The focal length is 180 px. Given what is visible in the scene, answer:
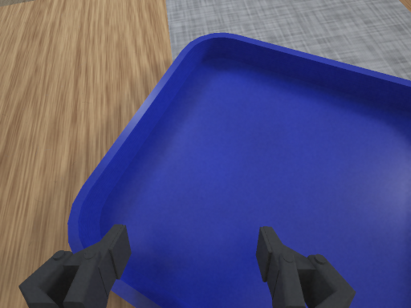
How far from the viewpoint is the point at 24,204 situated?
176 mm

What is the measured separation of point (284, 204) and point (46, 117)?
0.898 feet

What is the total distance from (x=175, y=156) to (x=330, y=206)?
14.5 centimetres

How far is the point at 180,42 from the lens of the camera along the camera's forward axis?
0.817 feet

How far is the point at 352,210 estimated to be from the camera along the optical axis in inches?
6.05

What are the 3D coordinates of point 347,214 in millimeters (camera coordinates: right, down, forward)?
(118, 50, 153)

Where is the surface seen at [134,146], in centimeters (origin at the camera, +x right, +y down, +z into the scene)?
(-6.8, -0.7, 17.9)

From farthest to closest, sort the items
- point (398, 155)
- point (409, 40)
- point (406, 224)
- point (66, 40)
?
1. point (66, 40)
2. point (409, 40)
3. point (398, 155)
4. point (406, 224)

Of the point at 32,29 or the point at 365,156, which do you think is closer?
the point at 365,156

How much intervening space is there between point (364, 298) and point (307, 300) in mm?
80

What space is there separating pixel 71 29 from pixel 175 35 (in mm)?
161

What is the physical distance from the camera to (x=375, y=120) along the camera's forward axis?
184 mm

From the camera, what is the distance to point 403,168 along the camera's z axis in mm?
165

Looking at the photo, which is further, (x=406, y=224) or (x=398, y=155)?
(x=398, y=155)

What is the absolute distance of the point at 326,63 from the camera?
0.18 meters

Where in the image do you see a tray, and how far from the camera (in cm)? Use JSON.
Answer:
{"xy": [253, 169], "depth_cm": 17.2}

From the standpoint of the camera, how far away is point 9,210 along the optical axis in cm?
17.5

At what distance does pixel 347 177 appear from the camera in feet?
0.54
